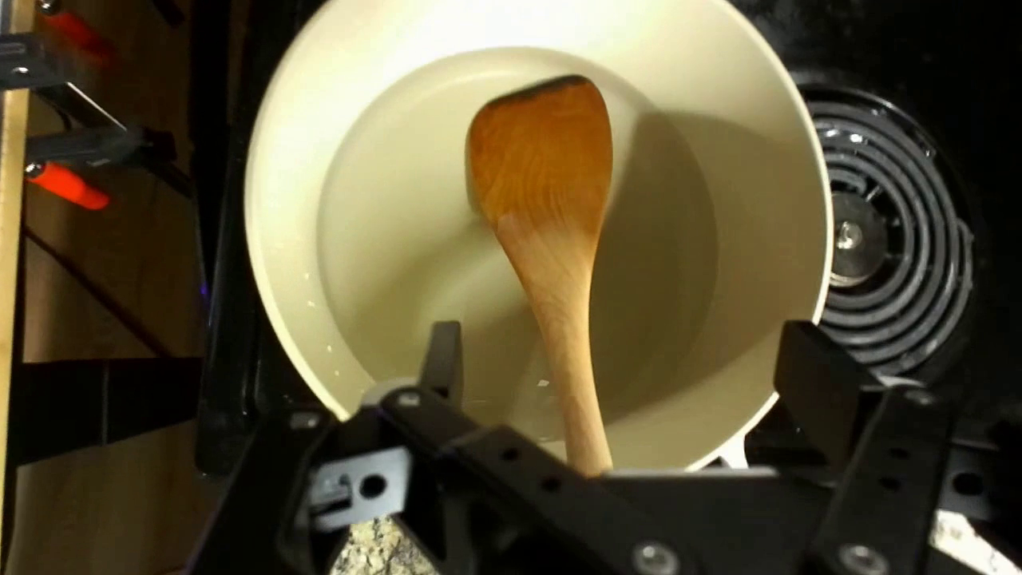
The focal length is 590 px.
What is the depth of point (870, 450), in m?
0.093
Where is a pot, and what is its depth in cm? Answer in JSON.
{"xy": [381, 262], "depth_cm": 31.9}
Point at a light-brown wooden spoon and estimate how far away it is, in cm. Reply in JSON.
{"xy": [540, 154], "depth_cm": 31.3}
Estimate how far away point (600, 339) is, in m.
0.333
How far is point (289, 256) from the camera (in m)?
0.248
